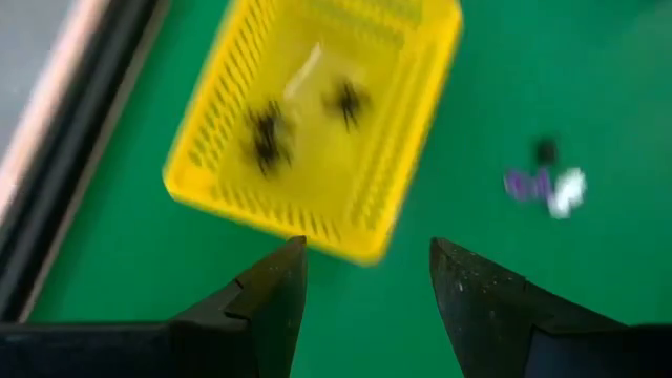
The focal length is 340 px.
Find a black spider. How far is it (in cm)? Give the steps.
Position in the image: (271, 150)
Endpoints: (263, 112), (275, 168)
Size in the image = sqrt((275 - 263)**2 + (168 - 112)**2) = 57 px
Physical size ~ 3.6 cm
Distance from the camera = focal length * physical size / size in the image = 340 * 3.6 / 57 = 21.5 cm
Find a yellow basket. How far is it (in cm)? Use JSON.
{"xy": [295, 45], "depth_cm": 22.1}
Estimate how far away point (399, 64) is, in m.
0.232
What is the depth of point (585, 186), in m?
0.269
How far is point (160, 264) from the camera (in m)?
0.210
